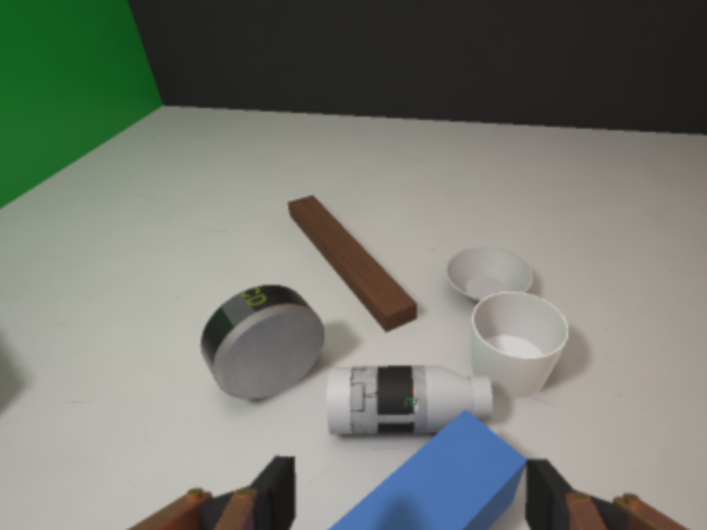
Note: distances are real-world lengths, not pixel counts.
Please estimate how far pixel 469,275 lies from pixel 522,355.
10.9 cm

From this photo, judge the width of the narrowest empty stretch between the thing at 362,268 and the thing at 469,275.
3.7 cm

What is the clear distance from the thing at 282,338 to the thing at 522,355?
11.2 cm

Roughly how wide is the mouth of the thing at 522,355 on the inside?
6.8 cm

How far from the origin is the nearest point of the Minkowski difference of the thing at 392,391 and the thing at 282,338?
2.5 cm

